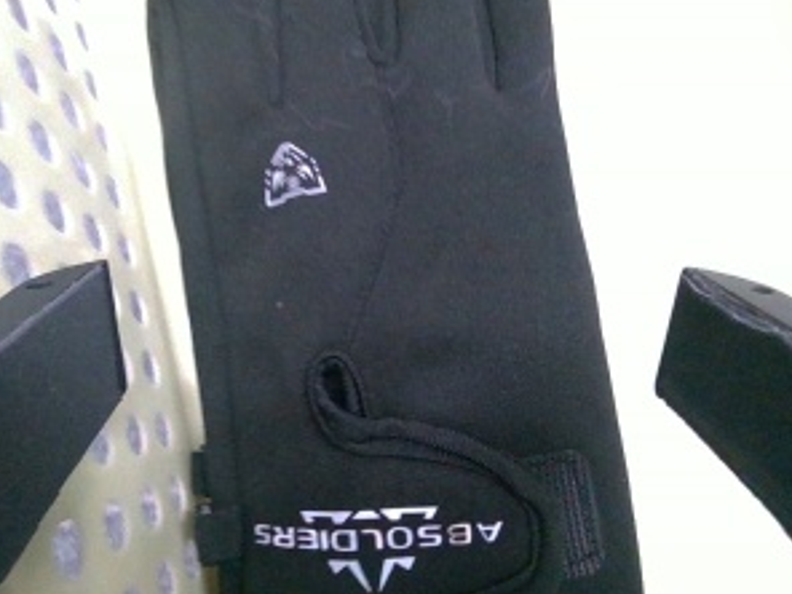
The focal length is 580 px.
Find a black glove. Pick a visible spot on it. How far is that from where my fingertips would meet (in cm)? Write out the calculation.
Where the fingertips would meet: at (405, 313), depth: about 11.2 cm
Black glove: at (413, 466), depth: about 11.2 cm
Forward = object depth - fingertip depth = 11.2 - 11.2 = 0.0 cm
Right of the fingertips: about 0.2 cm
Down from the fingertips: about 3.0 cm
Total distance = sqrt(forward^2 + right^2 + down^2) = sqrt(0.0^2 + 0.2^2 + 3.0^2) = 3.0 cm
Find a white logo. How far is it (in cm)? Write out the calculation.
Position in the image: (295, 180)
Opposite edges: (265, 179), (317, 164)
Size in the image = sqrt((317 - 265)^2 + (179 - 164)^2) = 54 px
Actual size: about 1.2 cm
Depth = focal length * actual size / size in the image = 580 * 1.2 / 54 = 12.9 cm
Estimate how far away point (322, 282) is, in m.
0.125
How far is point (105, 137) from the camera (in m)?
0.148
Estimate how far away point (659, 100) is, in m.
0.166
